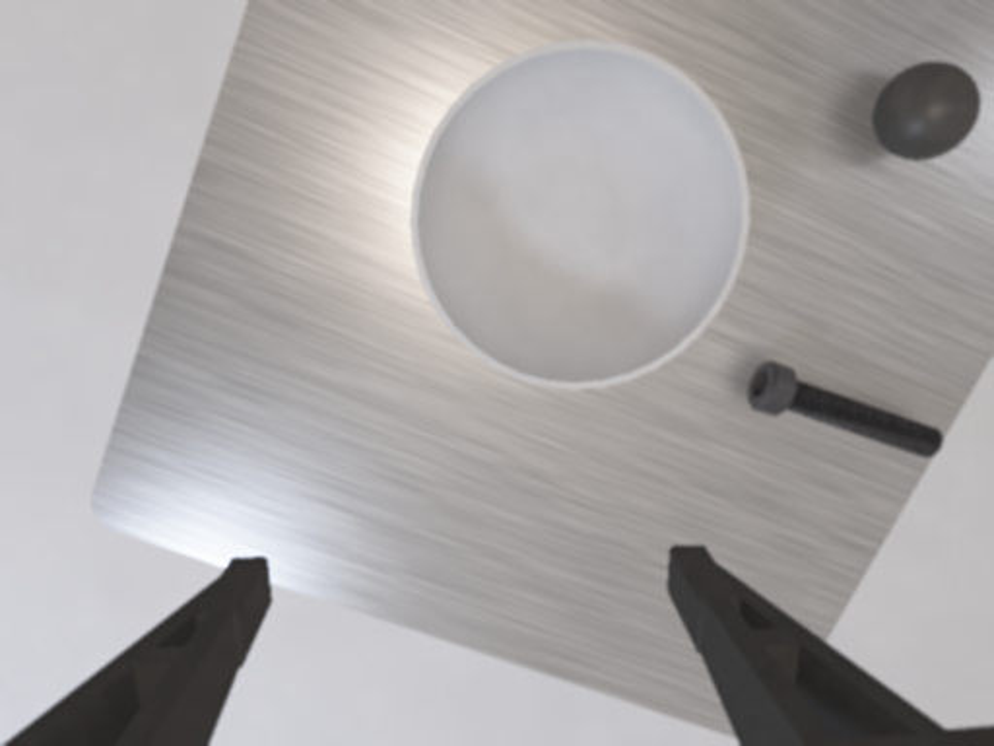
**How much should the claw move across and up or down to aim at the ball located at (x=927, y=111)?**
Right by 7.3 inches; up by 3.5 inches

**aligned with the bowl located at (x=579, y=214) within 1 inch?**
No

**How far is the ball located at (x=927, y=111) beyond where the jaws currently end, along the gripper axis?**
7.7 inches

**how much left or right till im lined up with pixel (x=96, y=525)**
Left by 7.1 inches

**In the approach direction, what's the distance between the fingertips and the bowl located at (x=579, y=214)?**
8.9 inches

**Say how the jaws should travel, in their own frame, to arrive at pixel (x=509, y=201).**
Right by 0.8 inches; up by 2.1 inches; forward by 8.9 inches

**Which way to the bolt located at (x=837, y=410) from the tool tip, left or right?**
Right

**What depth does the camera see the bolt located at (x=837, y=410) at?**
13.5 inches

